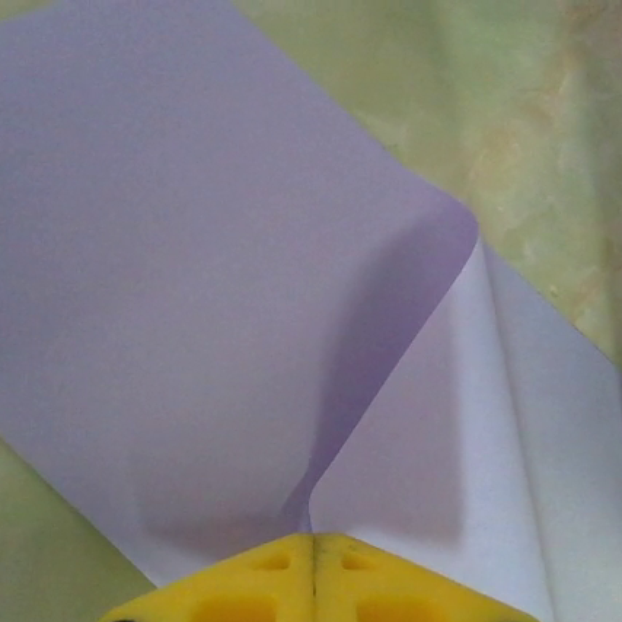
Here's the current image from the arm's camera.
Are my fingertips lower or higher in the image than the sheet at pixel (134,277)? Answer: lower
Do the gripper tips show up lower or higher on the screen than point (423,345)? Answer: lower
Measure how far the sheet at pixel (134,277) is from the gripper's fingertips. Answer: 0.058 metres
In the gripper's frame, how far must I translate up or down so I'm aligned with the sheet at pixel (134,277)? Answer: up by 0.030 metres
